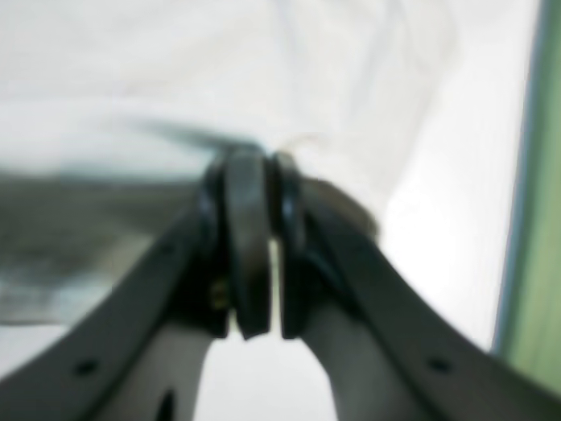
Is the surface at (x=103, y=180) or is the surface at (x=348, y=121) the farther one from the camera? surface at (x=348, y=121)
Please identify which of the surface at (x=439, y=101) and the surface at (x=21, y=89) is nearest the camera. surface at (x=21, y=89)
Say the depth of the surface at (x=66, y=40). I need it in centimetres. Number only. 19
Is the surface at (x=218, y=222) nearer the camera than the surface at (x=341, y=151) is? yes
